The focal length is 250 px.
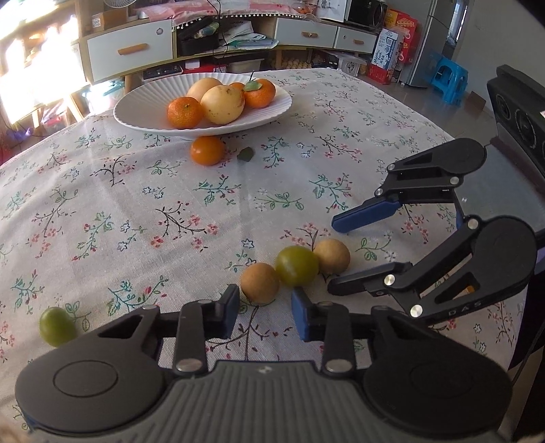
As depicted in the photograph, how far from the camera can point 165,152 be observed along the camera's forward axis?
250mm

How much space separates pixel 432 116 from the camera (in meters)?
1.415

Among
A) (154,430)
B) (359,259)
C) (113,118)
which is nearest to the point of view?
(154,430)

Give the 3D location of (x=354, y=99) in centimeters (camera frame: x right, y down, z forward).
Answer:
(16.7, -24.9, 40.5)

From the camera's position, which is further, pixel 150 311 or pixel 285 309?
pixel 285 309

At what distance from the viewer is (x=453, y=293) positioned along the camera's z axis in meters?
0.103

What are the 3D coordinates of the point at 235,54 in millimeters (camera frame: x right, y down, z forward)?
(-141, -883, 1022)

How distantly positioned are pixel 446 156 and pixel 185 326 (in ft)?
0.656

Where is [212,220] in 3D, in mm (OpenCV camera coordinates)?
(-43, -10, 205)

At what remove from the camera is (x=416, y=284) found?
0.397 feet

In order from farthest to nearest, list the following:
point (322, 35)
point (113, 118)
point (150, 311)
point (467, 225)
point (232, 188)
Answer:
1. point (322, 35)
2. point (113, 118)
3. point (232, 188)
4. point (467, 225)
5. point (150, 311)

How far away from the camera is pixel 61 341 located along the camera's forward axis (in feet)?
0.373

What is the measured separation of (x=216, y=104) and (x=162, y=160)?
0.083 m

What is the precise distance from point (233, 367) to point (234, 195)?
7.12 inches

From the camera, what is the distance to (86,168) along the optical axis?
0.219 meters

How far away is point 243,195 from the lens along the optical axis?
225 mm

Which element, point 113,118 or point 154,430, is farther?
point 113,118

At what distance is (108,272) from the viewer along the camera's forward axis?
164 mm

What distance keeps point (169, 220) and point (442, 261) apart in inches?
7.87

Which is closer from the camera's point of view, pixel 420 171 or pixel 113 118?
pixel 420 171

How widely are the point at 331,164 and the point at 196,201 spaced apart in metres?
0.146

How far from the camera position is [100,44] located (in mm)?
615

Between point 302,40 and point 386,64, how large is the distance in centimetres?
79.8
